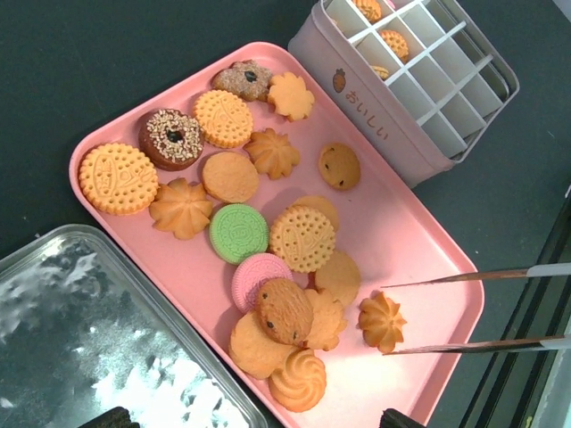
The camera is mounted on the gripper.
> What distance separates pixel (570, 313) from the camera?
421 mm, roughly.
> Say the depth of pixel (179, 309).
About 230 mm from the camera.
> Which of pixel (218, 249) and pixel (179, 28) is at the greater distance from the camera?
Pixel (179, 28) is further away.
